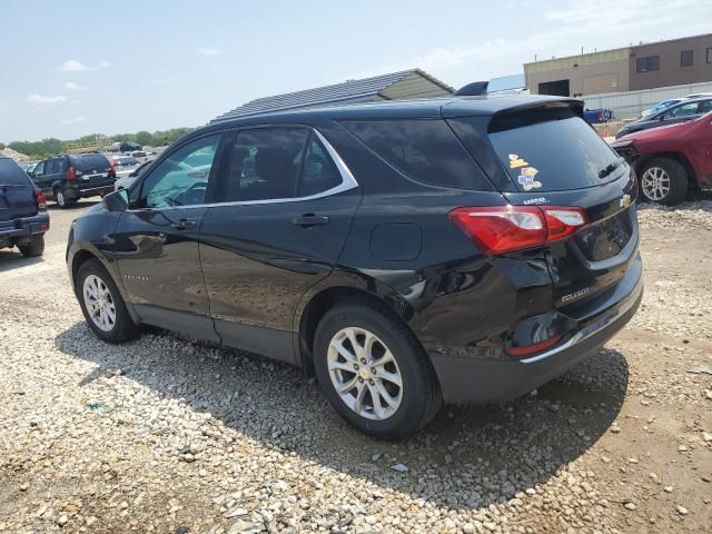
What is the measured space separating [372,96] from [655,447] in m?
12.1

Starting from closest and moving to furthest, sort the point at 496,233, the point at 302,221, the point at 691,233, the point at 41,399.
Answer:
the point at 496,233 < the point at 302,221 < the point at 41,399 < the point at 691,233

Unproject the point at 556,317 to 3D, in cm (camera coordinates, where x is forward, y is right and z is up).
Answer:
(274, 93, -23)

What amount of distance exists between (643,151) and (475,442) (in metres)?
6.97

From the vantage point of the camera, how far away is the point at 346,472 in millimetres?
3055

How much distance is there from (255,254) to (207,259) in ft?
1.63

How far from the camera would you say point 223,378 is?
423 centimetres

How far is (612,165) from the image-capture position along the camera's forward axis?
11.1 ft

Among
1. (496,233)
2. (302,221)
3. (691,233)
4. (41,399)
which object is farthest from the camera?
(691,233)

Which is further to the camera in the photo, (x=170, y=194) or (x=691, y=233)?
(x=691, y=233)

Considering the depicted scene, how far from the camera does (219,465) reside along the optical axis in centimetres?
320

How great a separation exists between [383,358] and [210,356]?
80.8 inches

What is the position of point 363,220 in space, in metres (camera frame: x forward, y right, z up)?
(3.02, 0.04, 0.24)

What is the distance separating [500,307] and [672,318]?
8.73 feet

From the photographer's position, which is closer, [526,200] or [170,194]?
[526,200]

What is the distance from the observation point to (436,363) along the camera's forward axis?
2.87m

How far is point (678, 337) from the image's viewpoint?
424 centimetres

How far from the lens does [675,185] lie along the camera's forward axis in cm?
843

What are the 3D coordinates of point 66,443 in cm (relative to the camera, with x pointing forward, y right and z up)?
(354, -174, -106)

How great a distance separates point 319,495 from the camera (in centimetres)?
289

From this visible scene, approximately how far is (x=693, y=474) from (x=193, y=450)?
260 centimetres

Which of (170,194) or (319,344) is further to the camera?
(170,194)

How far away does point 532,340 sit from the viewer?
8.83 feet
